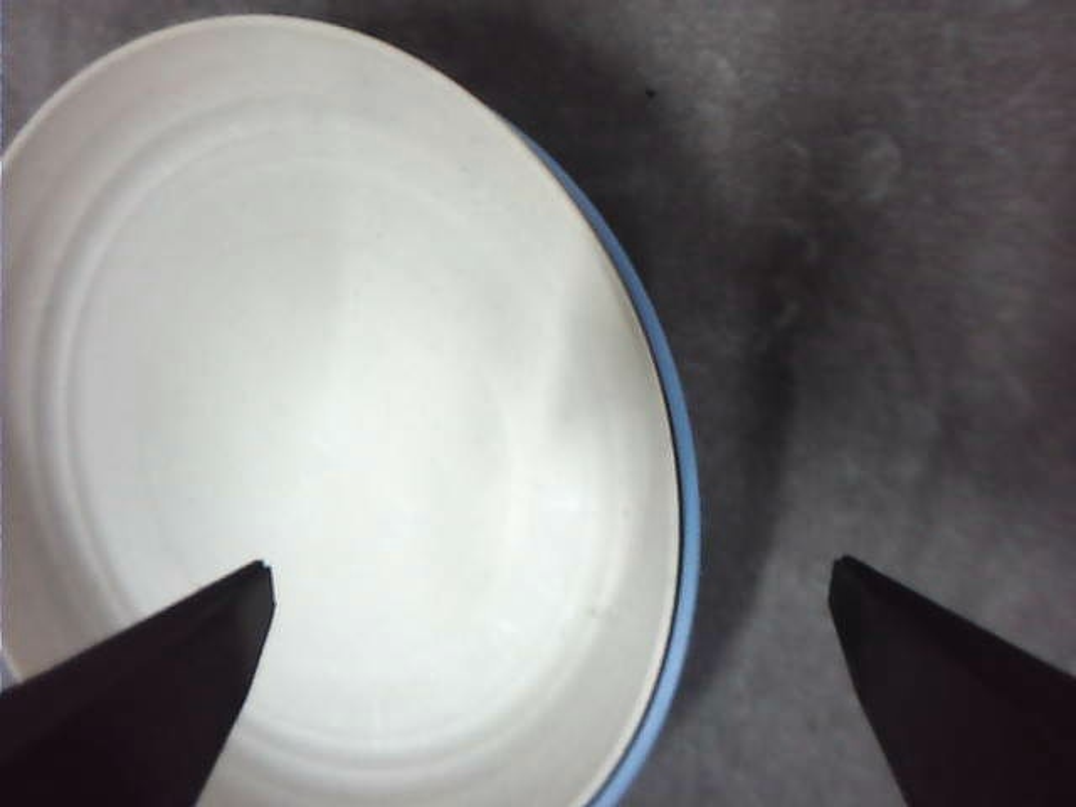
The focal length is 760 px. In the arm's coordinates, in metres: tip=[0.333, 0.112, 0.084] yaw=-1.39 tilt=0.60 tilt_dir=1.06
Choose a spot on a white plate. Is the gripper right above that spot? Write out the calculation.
White plate: at (323, 337)
Spot straight below the gripper: (640, 544)
Error right in the image: about -0.090 m
Error up in the image: about 0.045 m
Image right, in the arm's axes = (cos(yaw), sin(yaw)) = (cos(-1.39), sin(-1.39)) = (0.180, -0.984)
Image up, in the arm's axes = (-sin(yaw), cos(yaw)) = (0.984, 0.180)
Move = error right * image right + error up * image up = -0.090 * (0.180, -0.984) + 0.045 * (0.984, 0.180) = (0.028, 0.097) m
New position = tip + move = (0.333, 0.112) + (0.028, 0.097) = (0.361, 0.209) m
Length of the move = sqrt(0.028^2 + 0.097^2) = 0.101 m
Lined up (within 0.02 m)? 0.101 >= 0.02, so no
